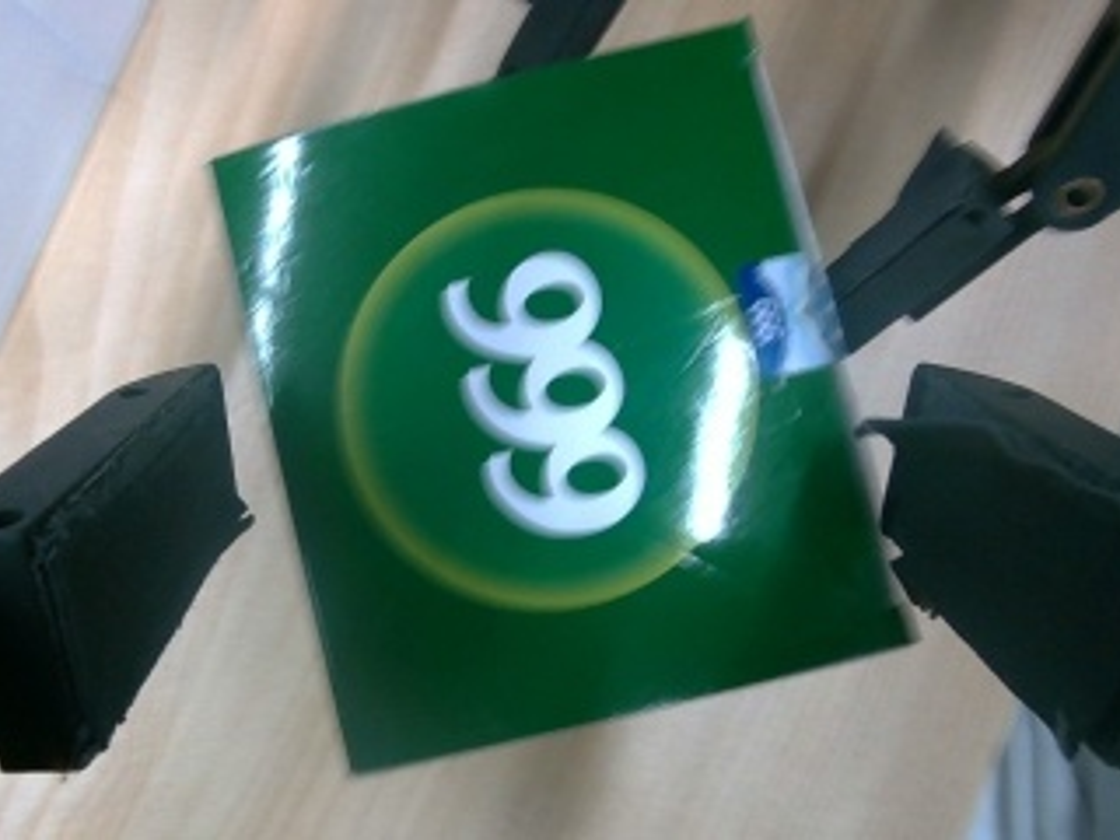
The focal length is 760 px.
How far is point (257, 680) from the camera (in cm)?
17.5
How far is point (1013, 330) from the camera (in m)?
0.170
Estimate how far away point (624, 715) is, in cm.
9.8
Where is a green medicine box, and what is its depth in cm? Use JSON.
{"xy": [540, 299], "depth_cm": 9.9}
